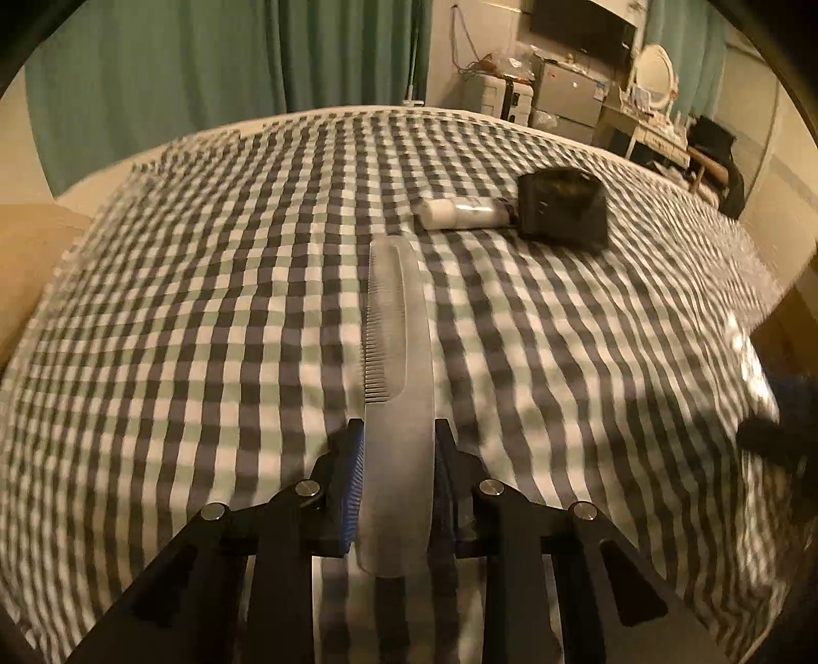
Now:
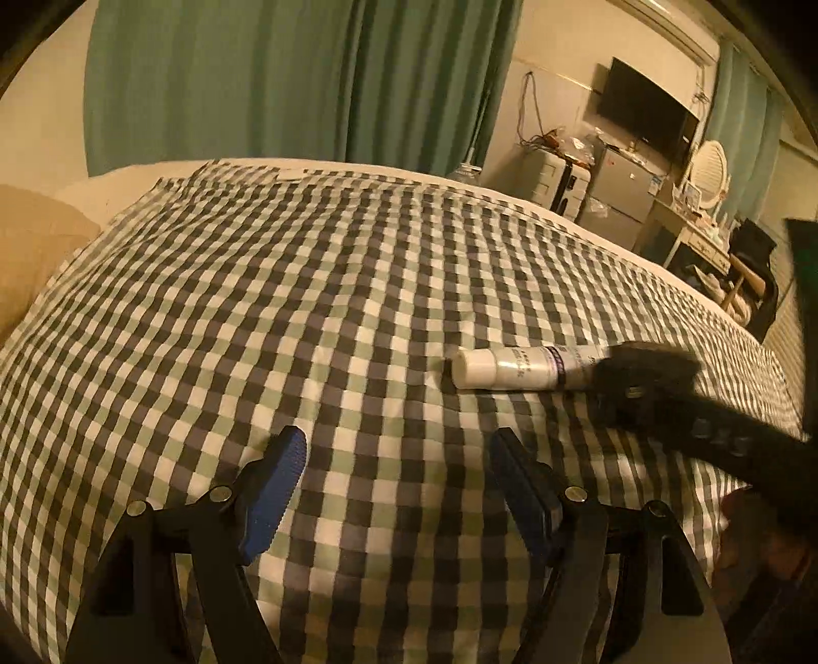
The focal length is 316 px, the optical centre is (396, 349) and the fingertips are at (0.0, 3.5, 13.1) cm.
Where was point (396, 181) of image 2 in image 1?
[346, 115]
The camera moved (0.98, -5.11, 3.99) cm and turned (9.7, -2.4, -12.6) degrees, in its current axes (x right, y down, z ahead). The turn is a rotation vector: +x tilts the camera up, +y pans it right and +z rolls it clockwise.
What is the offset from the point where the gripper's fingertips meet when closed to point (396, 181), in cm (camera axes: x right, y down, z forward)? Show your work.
In image 1: (346, 115)
Lens distortion: too large to triangulate
Depth by eye ≈ 29.3 cm
Right of the camera ≈ 0.1 cm
Down from the camera ≈ -17.4 cm
From the fingertips = (right, down, depth) - fingertips = (0.1, -17.4, 29.3) - (0.0, 3.5, 13.1) = (0.1, -20.9, 16.2) cm
Between the fingers? no
